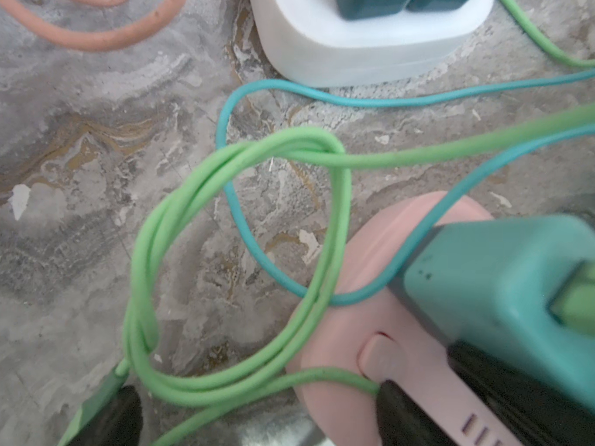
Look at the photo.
Nearer to camera: the surface at (434, 126), or the surface at (200, 144)? -> surface at (200, 144)
Nearer to camera: the surface at (498, 389), or the surface at (353, 392)? -> surface at (498, 389)
How much distance separates the camera from the surface at (38, 338), in mm? -> 98
Along the viewing direction, how far away is the surface at (284, 205), in mm? -> 131
Quick one: depth of the surface at (180, 178), in mm? -> 119
what's the real distance the surface at (38, 338) to the surface at (200, 144)
(Unit: mm) -> 95
